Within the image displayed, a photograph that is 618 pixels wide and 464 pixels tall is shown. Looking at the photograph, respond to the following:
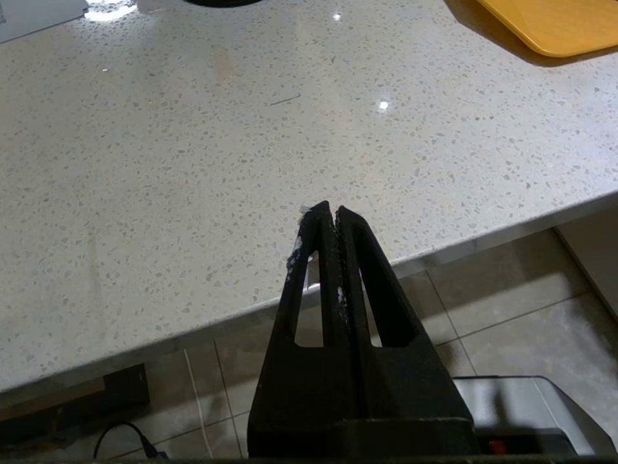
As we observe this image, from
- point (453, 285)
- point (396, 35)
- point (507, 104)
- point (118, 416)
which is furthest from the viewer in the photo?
point (453, 285)

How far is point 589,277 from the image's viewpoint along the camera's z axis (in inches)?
41.23

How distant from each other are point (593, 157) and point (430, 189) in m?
0.12

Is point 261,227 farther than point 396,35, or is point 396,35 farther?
point 396,35

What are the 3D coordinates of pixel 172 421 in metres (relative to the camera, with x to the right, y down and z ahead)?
(-0.324, 0.449, 0.973)

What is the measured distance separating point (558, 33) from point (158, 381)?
1026 millimetres

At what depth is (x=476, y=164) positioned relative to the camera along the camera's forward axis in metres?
0.30

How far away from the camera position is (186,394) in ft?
3.28

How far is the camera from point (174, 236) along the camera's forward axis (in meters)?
0.27

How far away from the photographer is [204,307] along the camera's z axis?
25.3cm

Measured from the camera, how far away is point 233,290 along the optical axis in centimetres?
25.8

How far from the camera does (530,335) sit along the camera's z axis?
1.06 meters

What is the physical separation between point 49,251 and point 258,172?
0.15 m

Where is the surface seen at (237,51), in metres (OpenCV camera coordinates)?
(-0.060, -0.151, 0.351)

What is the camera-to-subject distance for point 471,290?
44.00 inches

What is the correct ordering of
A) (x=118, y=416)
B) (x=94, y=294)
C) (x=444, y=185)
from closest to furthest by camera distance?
(x=94, y=294) < (x=444, y=185) < (x=118, y=416)

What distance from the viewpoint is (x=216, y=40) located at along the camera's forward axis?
1.169 ft

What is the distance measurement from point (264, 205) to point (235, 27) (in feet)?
0.59

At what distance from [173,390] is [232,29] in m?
0.89

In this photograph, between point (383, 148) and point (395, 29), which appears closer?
point (383, 148)

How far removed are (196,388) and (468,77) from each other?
93.0cm

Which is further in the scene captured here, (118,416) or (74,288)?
(118,416)

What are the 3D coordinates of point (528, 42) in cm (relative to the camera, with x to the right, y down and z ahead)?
(17.9, -15.5, 34.7)
